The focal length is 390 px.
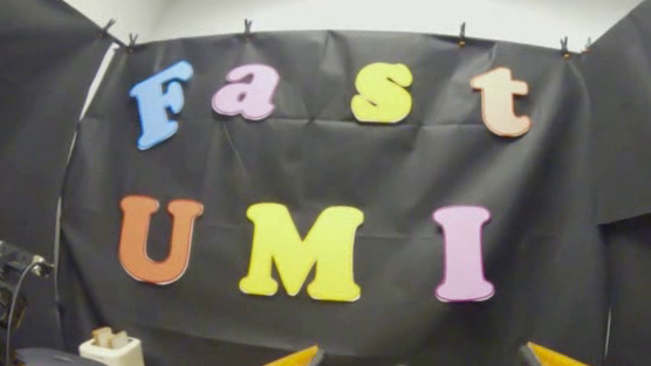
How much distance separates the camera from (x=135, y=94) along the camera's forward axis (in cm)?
138.3

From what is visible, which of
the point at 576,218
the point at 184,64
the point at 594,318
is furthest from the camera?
the point at 184,64

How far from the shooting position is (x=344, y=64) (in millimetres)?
1357

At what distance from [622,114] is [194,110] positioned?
147.7 centimetres

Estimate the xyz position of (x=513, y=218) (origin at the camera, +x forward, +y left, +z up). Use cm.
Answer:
(99.6, -54.1, -11.4)

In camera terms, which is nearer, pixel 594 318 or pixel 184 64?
pixel 594 318

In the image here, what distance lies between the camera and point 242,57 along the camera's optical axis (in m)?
1.42

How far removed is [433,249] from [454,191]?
0.713 feet

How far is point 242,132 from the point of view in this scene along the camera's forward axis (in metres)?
1.30

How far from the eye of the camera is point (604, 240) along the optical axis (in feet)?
2.95

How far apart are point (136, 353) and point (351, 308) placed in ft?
2.17

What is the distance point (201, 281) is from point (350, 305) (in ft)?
1.57

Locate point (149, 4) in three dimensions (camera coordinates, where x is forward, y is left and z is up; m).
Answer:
(2.024, 1.243, 1.311)

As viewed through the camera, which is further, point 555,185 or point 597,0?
point 597,0

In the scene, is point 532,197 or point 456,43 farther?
point 456,43

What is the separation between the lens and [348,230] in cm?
112.9

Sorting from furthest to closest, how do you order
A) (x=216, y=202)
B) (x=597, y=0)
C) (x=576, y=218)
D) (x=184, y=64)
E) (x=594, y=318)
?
(x=597, y=0)
(x=184, y=64)
(x=216, y=202)
(x=576, y=218)
(x=594, y=318)

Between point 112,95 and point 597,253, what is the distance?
1.91m

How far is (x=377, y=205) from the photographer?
114.7 centimetres

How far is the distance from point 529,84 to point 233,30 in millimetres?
1283

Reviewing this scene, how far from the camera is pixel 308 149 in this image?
1.25 meters

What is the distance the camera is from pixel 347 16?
5.670 ft

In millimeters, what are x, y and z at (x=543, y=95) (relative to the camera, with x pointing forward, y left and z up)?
(1161, -761, 375)
